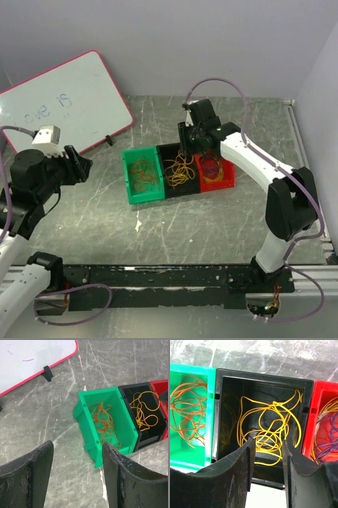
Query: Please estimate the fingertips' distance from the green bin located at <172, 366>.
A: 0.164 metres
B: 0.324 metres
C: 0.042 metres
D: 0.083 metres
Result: A
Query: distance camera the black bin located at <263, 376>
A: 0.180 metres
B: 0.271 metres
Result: A
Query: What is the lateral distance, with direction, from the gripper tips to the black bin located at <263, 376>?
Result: left 0.008 metres
